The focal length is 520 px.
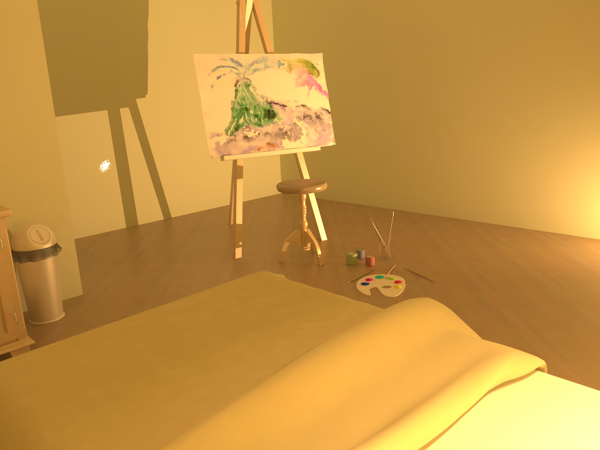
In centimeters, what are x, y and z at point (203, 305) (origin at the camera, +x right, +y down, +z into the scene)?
(-34, 29, 185)

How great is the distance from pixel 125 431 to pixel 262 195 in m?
4.90

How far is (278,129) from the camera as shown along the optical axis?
3875 millimetres

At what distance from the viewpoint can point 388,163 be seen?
16.5ft

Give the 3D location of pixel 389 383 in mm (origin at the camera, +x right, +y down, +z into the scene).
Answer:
(225, 400, 1310)

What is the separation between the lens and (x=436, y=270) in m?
3.35

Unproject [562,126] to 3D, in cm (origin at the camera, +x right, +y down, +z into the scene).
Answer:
(195, -73, 387)

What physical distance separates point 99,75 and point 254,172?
6.48 ft

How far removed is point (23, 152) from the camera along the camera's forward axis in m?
2.85

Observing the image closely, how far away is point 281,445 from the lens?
1.09 metres

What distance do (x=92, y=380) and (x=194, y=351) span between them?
28cm

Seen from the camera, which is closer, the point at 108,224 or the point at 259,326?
the point at 259,326

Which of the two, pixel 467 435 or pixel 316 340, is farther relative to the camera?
pixel 316 340

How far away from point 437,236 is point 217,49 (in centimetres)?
294

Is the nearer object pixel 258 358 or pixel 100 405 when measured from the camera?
pixel 100 405

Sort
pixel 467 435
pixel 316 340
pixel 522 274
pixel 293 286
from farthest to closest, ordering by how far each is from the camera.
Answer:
pixel 522 274, pixel 293 286, pixel 316 340, pixel 467 435

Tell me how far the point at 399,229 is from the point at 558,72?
1662mm

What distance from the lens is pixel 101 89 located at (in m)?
4.50

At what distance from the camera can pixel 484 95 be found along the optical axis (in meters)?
4.23

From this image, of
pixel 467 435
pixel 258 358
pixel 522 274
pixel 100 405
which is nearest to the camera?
pixel 467 435

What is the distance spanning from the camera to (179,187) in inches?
205

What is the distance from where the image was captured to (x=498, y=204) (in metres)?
4.34

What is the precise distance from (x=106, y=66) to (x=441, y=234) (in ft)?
10.4
